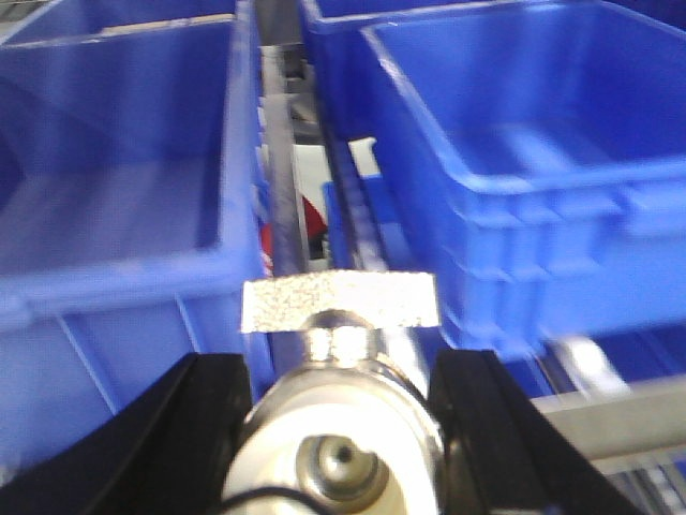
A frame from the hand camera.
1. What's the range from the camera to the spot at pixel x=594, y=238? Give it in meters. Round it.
Around 0.36 m.
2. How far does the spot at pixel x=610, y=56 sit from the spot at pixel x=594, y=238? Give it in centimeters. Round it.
roughly 40 cm
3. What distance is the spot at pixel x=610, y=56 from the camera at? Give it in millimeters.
The spot at pixel x=610, y=56 sits about 655 mm away.
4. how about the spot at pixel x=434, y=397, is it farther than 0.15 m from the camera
No.
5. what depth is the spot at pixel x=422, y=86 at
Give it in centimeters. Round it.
Around 70 cm.
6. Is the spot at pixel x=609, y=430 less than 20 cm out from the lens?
No.
